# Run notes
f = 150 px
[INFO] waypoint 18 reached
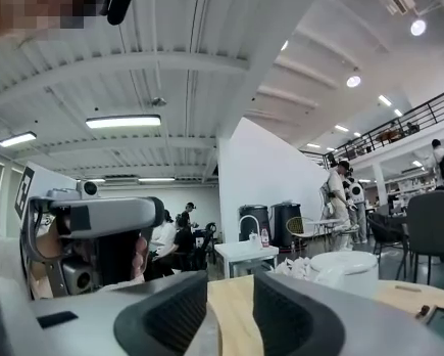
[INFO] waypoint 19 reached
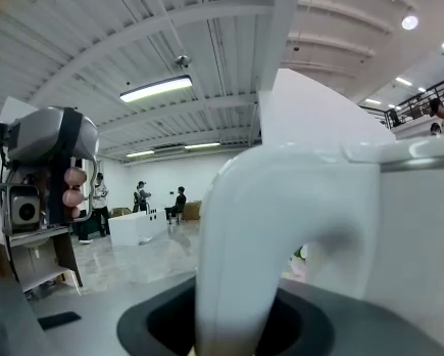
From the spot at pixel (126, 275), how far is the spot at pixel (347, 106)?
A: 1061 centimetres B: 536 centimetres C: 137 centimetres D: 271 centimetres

B: 536 centimetres

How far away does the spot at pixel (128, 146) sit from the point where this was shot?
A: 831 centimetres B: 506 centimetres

B: 506 centimetres

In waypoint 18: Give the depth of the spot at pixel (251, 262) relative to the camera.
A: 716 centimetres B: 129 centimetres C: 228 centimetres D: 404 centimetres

B: 129 centimetres

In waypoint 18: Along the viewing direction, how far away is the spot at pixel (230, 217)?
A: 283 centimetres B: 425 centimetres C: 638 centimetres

A: 283 centimetres

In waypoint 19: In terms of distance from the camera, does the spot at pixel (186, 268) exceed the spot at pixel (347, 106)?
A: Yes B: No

B: No

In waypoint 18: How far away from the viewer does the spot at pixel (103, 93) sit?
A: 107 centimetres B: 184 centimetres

B: 184 centimetres

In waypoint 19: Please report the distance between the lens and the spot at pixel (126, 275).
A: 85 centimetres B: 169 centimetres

B: 169 centimetres

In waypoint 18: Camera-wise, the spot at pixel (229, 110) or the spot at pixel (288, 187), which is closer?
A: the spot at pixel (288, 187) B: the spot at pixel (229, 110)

B: the spot at pixel (229, 110)

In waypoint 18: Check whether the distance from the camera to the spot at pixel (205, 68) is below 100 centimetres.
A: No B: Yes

A: No

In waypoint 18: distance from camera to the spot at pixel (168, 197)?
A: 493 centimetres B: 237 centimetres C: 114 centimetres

A: 493 centimetres

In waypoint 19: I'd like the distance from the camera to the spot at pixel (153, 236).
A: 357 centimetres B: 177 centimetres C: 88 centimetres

A: 357 centimetres

